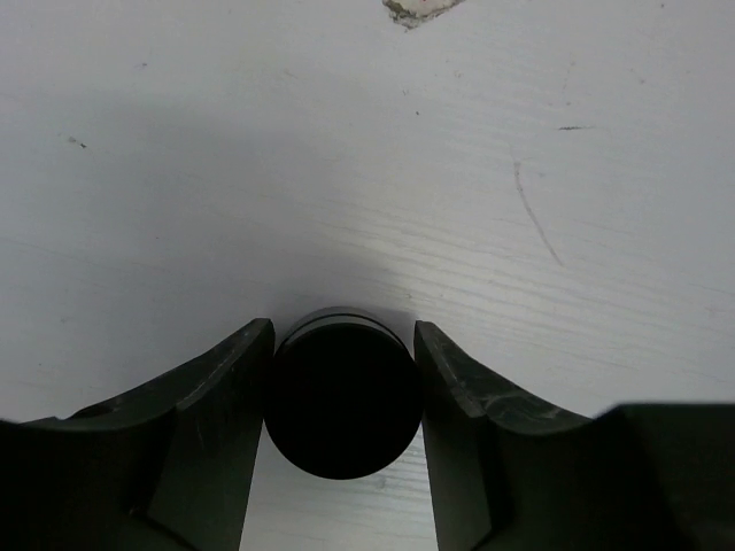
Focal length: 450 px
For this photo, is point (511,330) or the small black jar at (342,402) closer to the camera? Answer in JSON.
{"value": "small black jar at (342,402)"}
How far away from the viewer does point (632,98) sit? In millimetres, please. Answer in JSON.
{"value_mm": 156}
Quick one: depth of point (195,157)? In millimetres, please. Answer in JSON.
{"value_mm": 144}
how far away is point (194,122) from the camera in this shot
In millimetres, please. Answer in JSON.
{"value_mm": 143}
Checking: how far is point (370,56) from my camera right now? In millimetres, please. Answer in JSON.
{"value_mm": 147}
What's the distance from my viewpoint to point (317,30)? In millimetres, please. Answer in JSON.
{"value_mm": 144}
